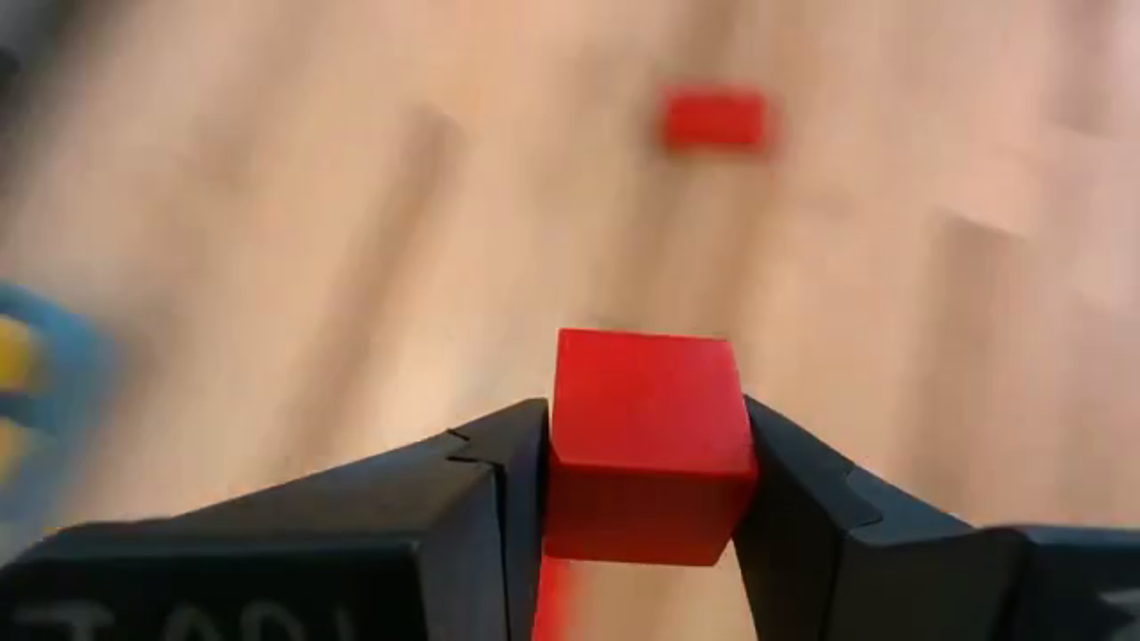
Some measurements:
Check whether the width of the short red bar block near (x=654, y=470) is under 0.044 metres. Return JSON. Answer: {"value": true}
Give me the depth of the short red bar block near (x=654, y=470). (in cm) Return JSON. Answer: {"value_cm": 8.3}
